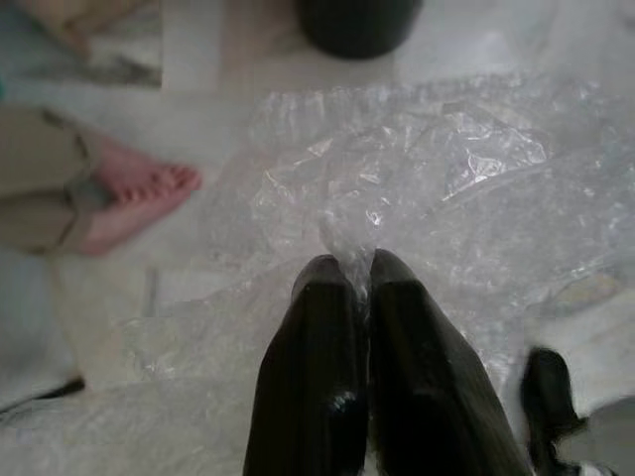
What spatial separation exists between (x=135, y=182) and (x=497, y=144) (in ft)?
2.172

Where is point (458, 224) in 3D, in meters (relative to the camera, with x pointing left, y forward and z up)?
(-0.039, 0.114, 0.004)

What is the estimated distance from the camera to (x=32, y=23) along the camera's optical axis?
0.830 m

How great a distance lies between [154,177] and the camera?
68.4 centimetres

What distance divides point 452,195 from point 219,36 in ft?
2.683

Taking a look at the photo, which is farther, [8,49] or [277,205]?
[8,49]

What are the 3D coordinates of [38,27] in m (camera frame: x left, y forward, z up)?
(0.586, 0.828, 0.436)

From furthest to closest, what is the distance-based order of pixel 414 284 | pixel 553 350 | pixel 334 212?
pixel 553 350
pixel 334 212
pixel 414 284

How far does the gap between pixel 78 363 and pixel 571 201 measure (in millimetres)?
788

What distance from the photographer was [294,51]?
79.9 centimetres

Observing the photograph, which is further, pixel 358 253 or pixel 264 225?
pixel 264 225

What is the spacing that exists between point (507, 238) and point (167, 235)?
0.665 meters

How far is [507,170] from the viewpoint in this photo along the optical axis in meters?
0.115

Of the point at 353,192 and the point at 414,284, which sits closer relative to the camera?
the point at 414,284

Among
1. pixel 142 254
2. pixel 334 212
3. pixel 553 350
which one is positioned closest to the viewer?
pixel 334 212

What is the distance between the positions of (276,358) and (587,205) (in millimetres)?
101

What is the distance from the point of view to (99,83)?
80.0 centimetres

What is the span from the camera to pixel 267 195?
12.7 cm

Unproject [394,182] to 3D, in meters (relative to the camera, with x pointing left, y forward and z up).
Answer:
(-0.021, 0.115, 0.016)

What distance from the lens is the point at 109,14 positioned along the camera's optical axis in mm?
778

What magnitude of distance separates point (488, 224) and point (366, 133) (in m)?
0.044

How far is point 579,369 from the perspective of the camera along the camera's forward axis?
2.055ft

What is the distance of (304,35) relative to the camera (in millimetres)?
805
